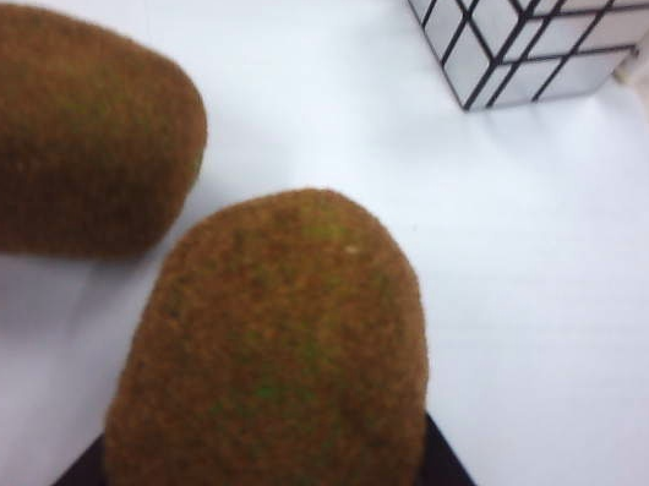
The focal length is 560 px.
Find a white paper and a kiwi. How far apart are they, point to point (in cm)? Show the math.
White paper: at (517, 290), depth: about 16.3 cm
Kiwi: at (273, 353), depth: about 7.5 cm
Offset in the image plane: about 6.3 cm
Depth offset = 16.3 - 7.5 = 8.8 cm
Distance = sqrt(offset in the image plane^2 + depth offset^2) = sqrt(6.3^2 + 8.8^2) = 10.8 cm
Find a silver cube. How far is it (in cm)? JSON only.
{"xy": [547, 1], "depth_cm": 15.4}
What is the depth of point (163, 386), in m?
0.08
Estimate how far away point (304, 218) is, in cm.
8.8
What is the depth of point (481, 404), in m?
0.14
